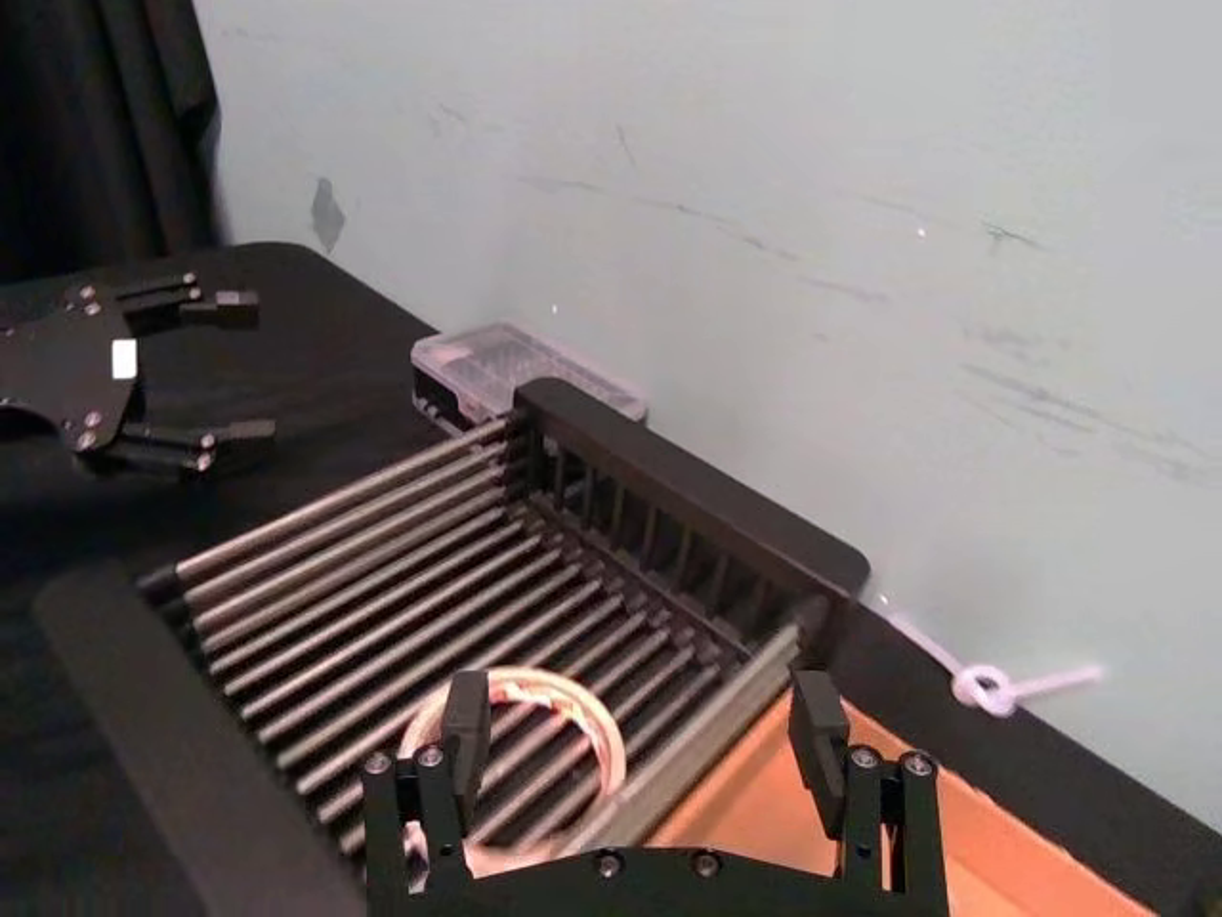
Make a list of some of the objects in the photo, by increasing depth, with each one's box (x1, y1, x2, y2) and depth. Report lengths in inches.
orange box: [651, 695, 1151, 917], 12.8 in
copper wire ring: [399, 667, 626, 877], 13.2 in
black metal roller rack: [36, 380, 869, 913], 13.3 in
white zip tie: [884, 611, 1104, 718], 15.0 in
clear plastic case: [411, 323, 647, 424], 20.3 in

